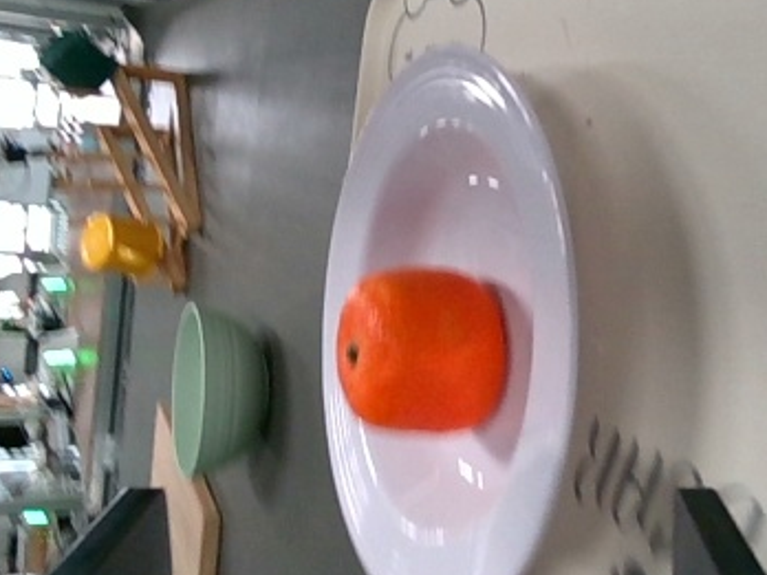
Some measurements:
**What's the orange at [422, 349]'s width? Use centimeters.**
About 6.7 cm

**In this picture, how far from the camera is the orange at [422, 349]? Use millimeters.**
About 313 mm

